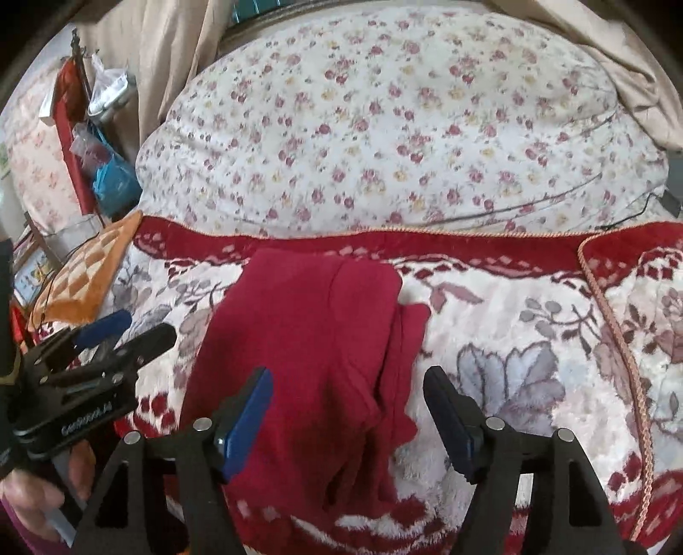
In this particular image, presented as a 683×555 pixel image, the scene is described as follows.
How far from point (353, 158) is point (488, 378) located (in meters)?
0.431

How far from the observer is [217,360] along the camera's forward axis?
0.205 m

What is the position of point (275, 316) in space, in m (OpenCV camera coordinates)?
(-0.059, 0.012, 0.221)

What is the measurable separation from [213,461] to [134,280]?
0.608 meters

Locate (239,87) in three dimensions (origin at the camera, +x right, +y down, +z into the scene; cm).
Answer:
(-25.5, -52.4, 44.3)

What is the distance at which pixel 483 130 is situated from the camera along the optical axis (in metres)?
0.373

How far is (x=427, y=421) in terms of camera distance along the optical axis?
0.195m

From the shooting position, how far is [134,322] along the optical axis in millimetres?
381

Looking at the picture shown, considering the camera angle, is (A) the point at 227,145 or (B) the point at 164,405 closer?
(B) the point at 164,405

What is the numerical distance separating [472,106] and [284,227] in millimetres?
468

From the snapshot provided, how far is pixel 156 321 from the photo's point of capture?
34.6 centimetres

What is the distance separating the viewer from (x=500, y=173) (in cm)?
37.2

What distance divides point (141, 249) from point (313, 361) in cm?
58.6

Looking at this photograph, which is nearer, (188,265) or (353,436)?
(353,436)

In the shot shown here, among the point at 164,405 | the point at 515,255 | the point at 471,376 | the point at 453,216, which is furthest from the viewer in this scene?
the point at 453,216

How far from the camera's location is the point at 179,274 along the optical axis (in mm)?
502

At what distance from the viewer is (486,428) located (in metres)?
0.067

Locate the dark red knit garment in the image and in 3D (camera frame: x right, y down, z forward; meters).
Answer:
(307, 342), at (-0.027, 0.031, 0.199)
